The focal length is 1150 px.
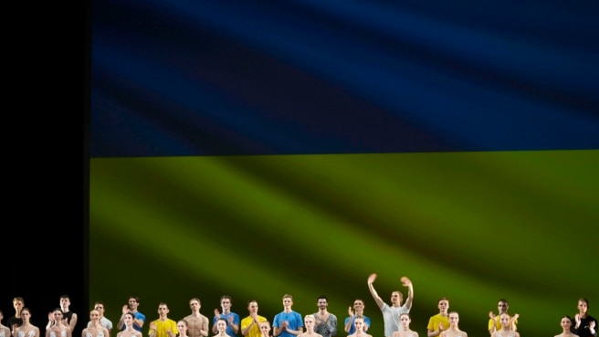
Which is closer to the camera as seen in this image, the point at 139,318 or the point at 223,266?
the point at 139,318

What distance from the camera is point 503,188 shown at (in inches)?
828

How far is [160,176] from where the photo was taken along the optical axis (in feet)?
72.0

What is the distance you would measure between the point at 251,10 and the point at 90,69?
10.7 ft

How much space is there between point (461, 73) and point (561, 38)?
190cm

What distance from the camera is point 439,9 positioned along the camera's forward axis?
21662mm

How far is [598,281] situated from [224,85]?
7.79m

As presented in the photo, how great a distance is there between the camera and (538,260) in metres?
20.8

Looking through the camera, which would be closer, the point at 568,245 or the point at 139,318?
the point at 139,318

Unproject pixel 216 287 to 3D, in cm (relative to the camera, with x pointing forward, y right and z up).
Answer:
(2156, -155, -222)

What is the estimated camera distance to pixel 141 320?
629 inches

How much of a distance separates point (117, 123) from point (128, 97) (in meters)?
0.55

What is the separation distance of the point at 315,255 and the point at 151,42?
518 centimetres

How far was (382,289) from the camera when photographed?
21185 millimetres

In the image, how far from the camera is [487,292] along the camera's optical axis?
2094 centimetres

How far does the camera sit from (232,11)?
22.0 metres

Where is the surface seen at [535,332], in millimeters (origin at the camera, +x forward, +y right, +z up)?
(20832, 4279, -2980)

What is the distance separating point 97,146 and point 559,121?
870 cm

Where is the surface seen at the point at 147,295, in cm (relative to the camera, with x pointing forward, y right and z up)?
(2180, -288, -240)

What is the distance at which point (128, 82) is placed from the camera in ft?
72.5

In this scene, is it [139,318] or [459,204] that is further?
[459,204]
